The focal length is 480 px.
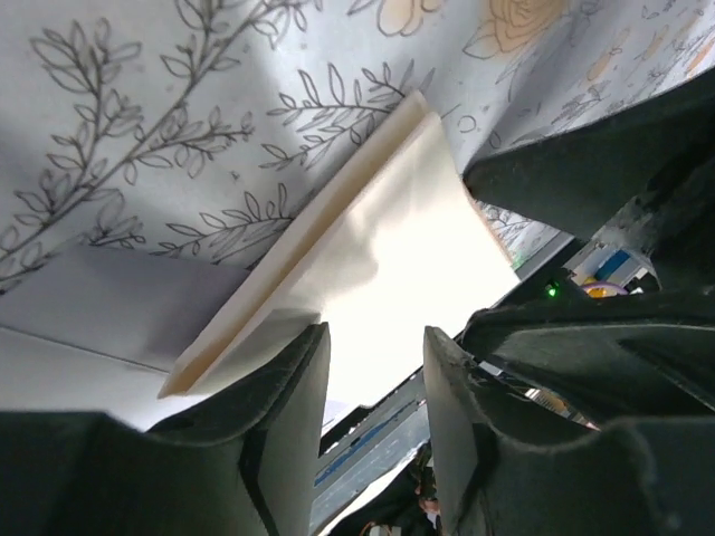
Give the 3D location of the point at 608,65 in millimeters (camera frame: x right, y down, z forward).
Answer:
(95, -77, 177)

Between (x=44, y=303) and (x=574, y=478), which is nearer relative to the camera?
(x=574, y=478)

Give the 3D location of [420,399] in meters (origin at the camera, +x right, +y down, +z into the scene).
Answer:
(0.056, 0.116, 0.422)

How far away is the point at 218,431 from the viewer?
0.224ft

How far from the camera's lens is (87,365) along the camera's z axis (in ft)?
0.339

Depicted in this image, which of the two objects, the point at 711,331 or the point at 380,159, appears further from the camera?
the point at 380,159

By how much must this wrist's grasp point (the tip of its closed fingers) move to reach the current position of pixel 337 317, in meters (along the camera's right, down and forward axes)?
(-0.011, -0.004, 0.009)

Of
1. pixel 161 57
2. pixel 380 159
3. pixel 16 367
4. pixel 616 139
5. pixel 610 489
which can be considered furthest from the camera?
pixel 616 139

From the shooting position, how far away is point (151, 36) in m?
0.065

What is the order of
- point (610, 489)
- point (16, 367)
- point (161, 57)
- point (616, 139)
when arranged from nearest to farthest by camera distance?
point (610, 489) → point (161, 57) → point (16, 367) → point (616, 139)

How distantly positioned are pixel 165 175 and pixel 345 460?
0.346 m

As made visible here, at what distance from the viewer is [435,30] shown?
0.100 meters

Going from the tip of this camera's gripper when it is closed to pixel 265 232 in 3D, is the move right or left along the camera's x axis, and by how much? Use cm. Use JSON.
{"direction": "left", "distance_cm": 2.6}

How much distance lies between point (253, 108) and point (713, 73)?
13.6 cm

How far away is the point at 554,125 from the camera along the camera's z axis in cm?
18.5

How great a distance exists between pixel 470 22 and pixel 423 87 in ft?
0.056

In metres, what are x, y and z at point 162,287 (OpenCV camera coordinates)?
(-0.040, 0.004, 0.102)

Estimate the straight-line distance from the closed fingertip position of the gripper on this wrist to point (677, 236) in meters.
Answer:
0.114

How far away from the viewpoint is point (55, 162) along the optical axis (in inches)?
2.69

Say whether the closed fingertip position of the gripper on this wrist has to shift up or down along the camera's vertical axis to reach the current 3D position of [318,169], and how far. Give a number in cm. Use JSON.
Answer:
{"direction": "up", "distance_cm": 4.2}

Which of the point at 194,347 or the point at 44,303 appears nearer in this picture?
the point at 44,303

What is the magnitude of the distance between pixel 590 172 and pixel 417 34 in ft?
0.275

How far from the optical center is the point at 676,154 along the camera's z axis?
14.0 cm

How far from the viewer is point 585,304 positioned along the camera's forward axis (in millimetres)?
105

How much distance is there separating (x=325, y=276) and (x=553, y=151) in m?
0.081

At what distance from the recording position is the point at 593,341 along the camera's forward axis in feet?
0.338

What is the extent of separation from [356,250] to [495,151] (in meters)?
0.065
